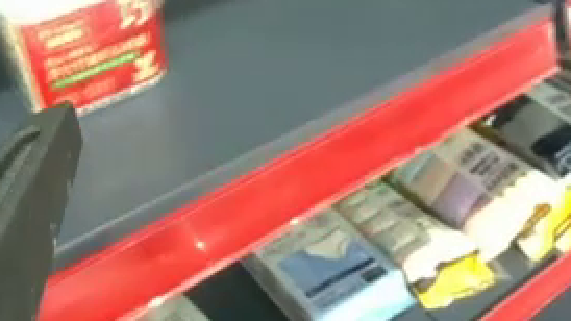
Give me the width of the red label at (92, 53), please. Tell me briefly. About 7.7 cm.
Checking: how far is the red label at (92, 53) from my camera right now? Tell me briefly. 38.3 cm.
